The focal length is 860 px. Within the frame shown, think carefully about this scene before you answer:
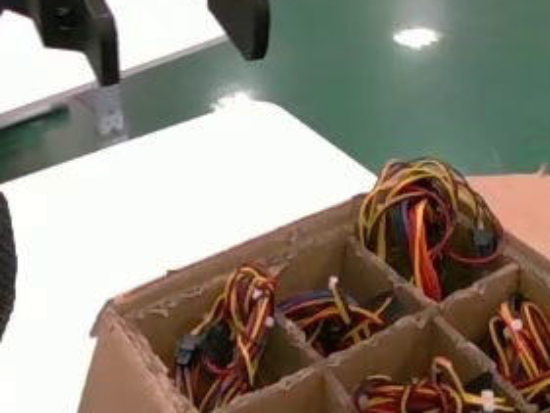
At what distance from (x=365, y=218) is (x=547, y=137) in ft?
5.96

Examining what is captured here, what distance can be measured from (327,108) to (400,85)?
0.25 metres

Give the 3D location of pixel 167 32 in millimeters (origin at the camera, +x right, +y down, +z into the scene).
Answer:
(-189, -303, 1465)

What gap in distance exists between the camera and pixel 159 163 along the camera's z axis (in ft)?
3.69

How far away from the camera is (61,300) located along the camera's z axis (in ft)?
2.93

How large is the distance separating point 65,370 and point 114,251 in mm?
191

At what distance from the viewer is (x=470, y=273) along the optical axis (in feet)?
2.00

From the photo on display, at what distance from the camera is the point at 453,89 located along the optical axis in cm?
252.4

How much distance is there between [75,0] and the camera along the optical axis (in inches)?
10.41

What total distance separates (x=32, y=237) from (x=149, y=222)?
139mm

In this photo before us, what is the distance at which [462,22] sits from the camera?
287.3cm

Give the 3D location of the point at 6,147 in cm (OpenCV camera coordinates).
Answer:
(-75.6, -16.6, 235.5)

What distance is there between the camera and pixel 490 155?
2.24 m

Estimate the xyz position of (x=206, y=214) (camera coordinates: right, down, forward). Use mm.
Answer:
(-84, 8, 1021)

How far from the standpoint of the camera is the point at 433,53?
2710 millimetres

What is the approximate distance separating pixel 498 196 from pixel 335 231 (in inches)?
5.65

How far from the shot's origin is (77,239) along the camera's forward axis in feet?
3.23

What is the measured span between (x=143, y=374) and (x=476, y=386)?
7.44 inches
